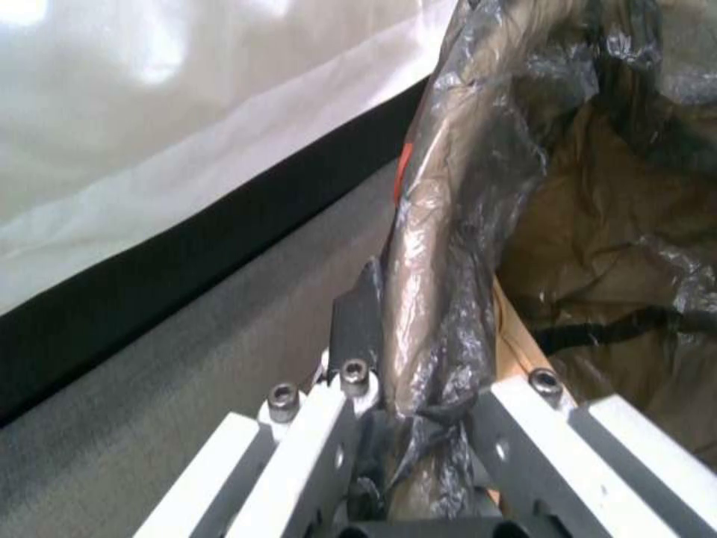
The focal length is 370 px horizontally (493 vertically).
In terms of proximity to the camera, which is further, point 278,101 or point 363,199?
point 363,199

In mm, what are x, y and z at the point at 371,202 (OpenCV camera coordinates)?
(17, -59, 412)

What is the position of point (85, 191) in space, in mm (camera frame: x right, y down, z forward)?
(-89, -20, 120)

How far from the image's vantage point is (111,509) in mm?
266

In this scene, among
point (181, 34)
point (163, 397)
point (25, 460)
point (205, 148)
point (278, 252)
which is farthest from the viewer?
point (278, 252)

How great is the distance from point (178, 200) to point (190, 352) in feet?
0.486

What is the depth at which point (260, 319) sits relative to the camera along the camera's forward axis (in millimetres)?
314

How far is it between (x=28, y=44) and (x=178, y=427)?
24.1 cm

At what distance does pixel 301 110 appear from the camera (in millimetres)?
174

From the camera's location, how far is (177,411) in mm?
274

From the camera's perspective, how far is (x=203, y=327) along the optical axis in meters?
0.284

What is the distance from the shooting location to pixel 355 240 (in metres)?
0.387

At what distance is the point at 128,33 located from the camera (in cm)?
10.4

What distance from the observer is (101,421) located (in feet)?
0.757

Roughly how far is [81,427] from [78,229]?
0.145m

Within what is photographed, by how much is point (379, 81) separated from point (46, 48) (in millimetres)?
147

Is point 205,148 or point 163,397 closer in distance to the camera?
point 205,148

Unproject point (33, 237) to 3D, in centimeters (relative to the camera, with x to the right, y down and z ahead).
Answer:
(-10.3, -0.8, 11.7)

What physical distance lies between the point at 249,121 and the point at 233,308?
0.568ft

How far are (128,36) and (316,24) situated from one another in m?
0.072

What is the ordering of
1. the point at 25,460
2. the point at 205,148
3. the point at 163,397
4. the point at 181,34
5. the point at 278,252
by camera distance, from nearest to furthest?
the point at 181,34 → the point at 205,148 → the point at 25,460 → the point at 163,397 → the point at 278,252

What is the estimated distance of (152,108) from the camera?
12.1 cm

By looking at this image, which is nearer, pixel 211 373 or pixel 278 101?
pixel 278 101
